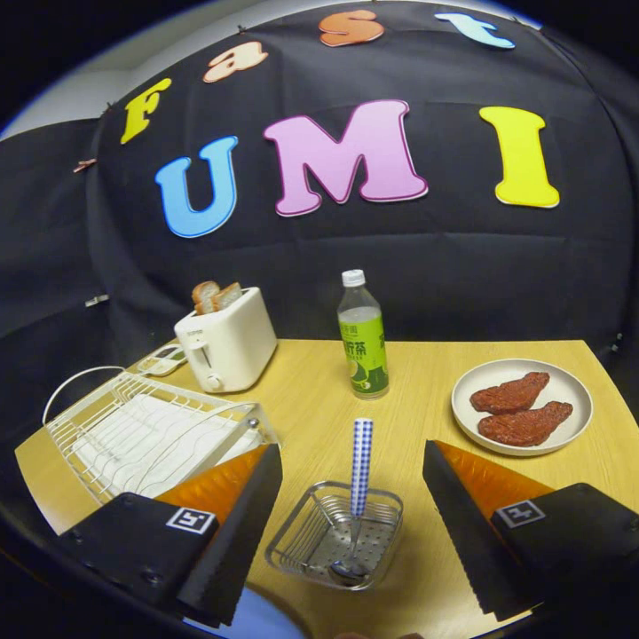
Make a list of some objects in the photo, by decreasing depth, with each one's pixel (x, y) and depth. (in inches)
blue letter: [182, 220], 26.8 in
purple letter: [374, 134], 19.1 in
yellow letter: [525, 182], 18.1 in
white toaster: [227, 350], 17.6 in
green plastic bottle: [359, 314], 14.4 in
brown meat piece: [510, 397], 13.2 in
white plate: [563, 385], 13.0 in
brown meat piece: [526, 428], 11.0 in

